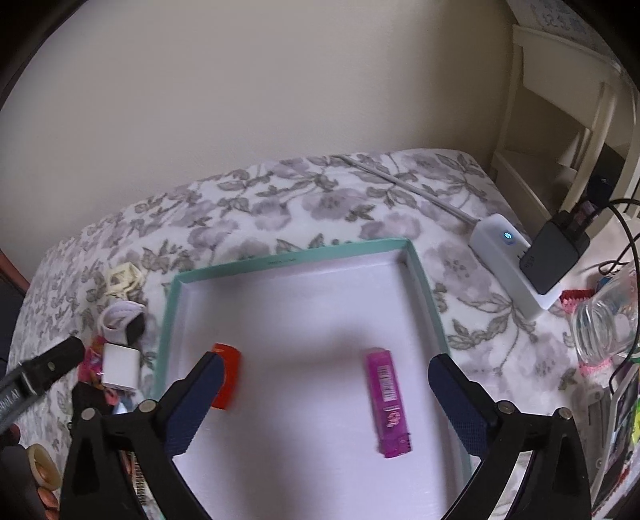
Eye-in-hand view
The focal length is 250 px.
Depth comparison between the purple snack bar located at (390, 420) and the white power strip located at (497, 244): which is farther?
The white power strip.
